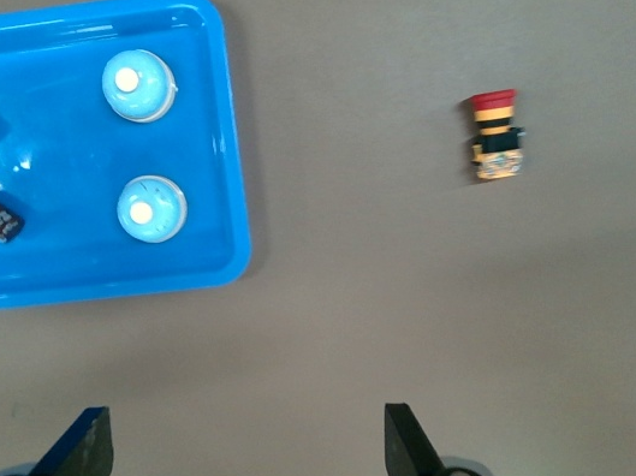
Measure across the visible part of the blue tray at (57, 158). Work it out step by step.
Physical span: about 26.1 cm
Opposite edges: (45, 8), (81, 298)
Span in the image = sqrt((81 - 45)^2 + (298 - 8)^2) = 292 px
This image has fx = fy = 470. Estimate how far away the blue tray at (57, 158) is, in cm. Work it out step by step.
Depth = focal length * physical span / span in the image = 470 * 26.1 / 292 = 42.0 cm
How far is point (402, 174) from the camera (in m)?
0.45
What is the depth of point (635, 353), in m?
0.47
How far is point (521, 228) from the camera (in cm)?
45.2
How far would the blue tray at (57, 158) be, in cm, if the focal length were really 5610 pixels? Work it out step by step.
Depth = focal length * physical span / span in the image = 5610 * 26.1 / 292 = 501.4 cm
